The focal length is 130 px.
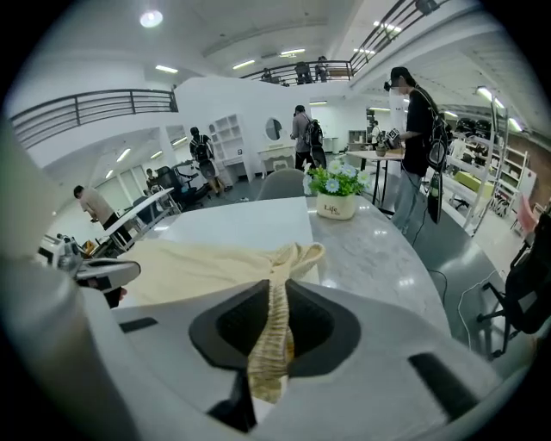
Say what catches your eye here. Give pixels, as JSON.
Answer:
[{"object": "ribbed waistband", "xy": [271, 336]}]

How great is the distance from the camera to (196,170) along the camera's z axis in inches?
126.65

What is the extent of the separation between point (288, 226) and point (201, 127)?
4447 millimetres

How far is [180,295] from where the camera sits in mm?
238

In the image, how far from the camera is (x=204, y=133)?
10.484ft

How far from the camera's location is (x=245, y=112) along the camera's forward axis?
284.8cm

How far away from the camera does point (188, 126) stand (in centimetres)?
310.1

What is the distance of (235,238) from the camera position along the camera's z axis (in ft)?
1.325

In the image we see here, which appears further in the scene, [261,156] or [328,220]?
[261,156]

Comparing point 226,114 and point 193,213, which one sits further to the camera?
point 226,114

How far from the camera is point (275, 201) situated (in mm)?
562

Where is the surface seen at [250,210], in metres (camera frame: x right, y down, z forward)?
(-0.114, -0.023, 0.541)

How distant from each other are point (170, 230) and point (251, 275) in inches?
21.83

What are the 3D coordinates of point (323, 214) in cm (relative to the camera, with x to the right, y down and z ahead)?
(14.5, -0.7, 40.1)

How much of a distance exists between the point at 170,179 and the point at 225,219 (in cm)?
294.0

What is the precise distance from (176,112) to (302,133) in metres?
4.188

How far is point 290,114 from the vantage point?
9.279 feet

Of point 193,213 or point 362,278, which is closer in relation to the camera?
point 362,278
